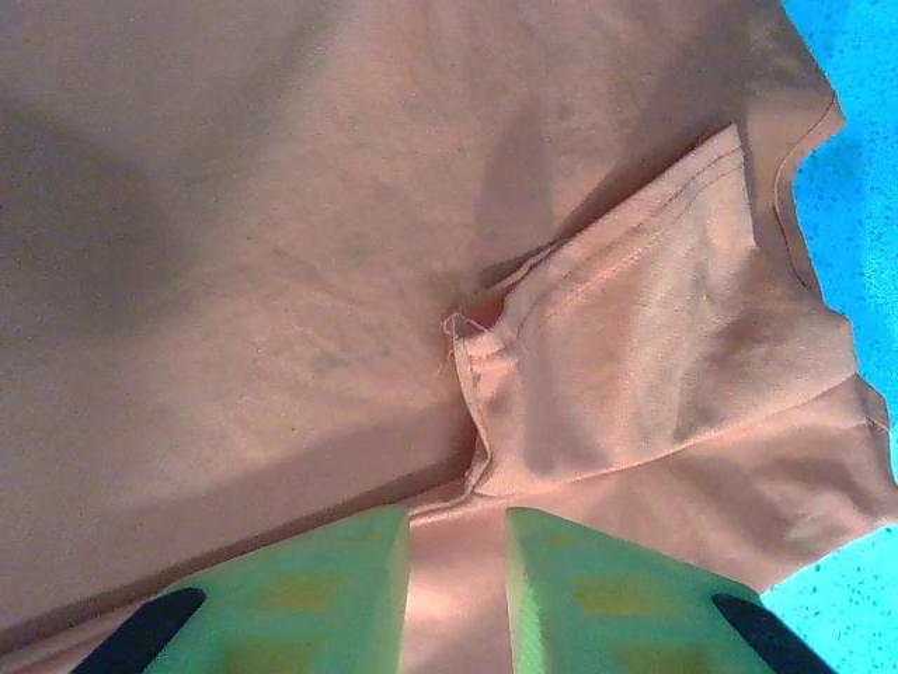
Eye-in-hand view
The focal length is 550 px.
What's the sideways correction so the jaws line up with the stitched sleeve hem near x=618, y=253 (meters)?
0.059 metres right
